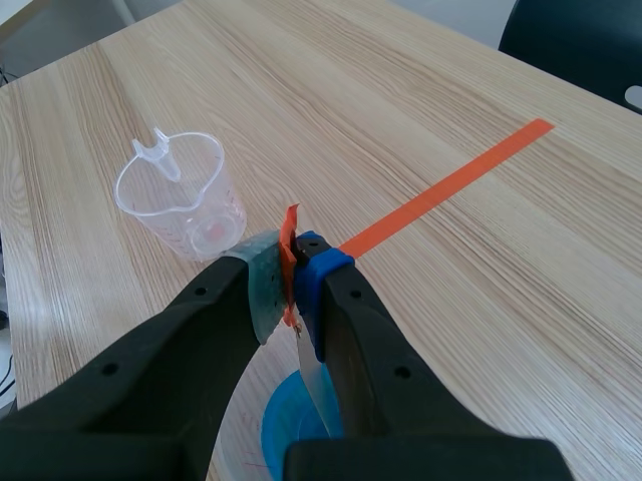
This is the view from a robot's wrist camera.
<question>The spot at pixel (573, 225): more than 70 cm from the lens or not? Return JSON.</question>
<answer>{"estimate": false}</answer>
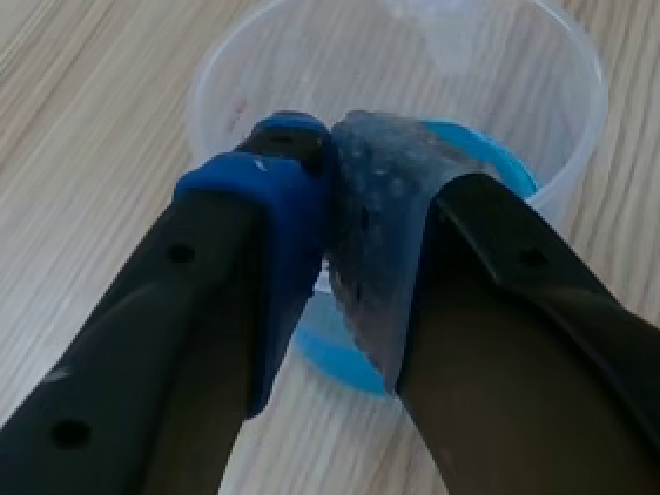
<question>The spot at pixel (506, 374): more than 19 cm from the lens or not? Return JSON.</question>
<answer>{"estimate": false}</answer>
